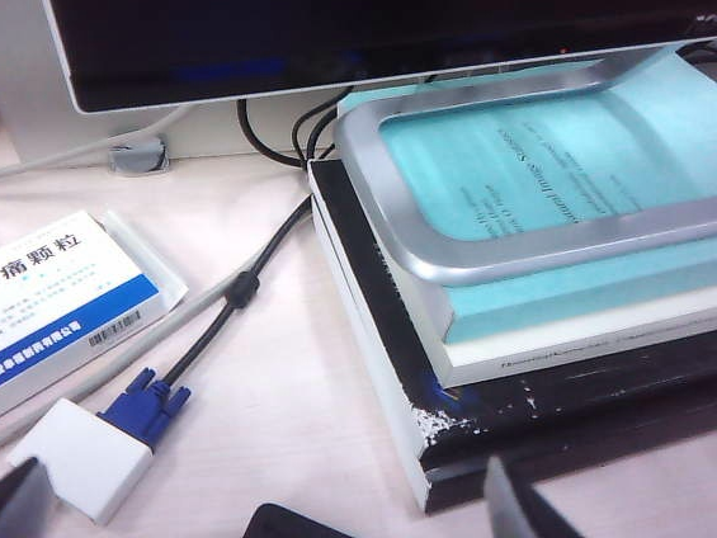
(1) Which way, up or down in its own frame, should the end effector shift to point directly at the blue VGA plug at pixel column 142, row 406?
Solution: Down
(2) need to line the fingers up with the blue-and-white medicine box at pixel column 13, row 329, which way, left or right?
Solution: Left
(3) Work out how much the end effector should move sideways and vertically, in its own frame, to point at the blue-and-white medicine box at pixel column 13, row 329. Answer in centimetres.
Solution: Left: 16.8 centimetres / down: 12.8 centimetres
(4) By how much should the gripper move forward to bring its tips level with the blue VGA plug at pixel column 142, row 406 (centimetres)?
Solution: 15.9 centimetres
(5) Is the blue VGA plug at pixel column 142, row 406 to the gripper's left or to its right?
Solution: Left
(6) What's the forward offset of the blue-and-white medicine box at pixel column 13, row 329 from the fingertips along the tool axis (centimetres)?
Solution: 19.6 centimetres
